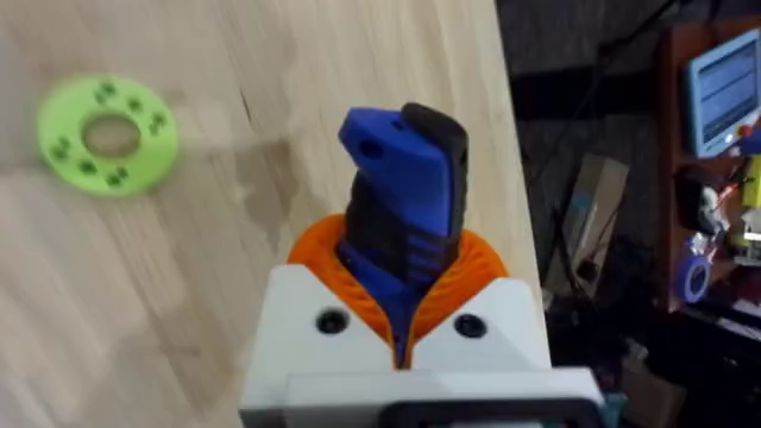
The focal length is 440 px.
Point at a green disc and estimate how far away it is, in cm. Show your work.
Position in the image: (107, 128)
Endpoints: (107, 76), (107, 195)
Size in pixels = 195 - 76 = 119 px
Actual size ≈ 8.9 cm
Depth = focal length * actual size / size in pixels = 440 * 8.9 / 119 = 32.9 cm
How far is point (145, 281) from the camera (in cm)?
36.3
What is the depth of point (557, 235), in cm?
209.2
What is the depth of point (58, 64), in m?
0.31
